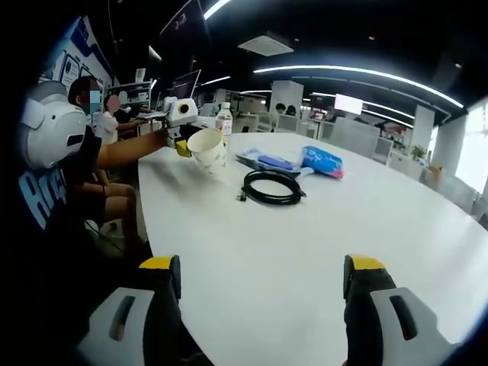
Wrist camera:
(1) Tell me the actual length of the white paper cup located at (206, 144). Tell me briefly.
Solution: Estimated 8.9cm.
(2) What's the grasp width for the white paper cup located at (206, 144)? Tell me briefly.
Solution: Best guess: 5.7cm.
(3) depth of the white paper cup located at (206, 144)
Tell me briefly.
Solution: Approximately 29.6cm.
